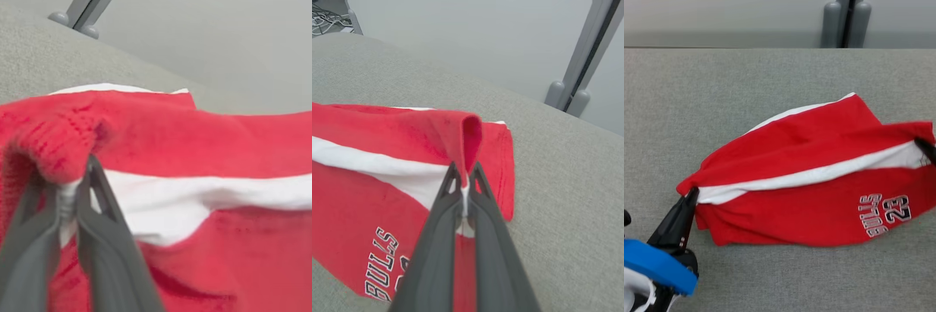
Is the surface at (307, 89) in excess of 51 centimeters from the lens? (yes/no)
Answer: Yes.
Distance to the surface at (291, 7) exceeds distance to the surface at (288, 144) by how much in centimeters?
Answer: Around 60.8 centimeters.
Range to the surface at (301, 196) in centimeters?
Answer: Around 19.0 centimeters.
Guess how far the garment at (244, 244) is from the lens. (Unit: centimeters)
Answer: Around 20.2 centimeters.
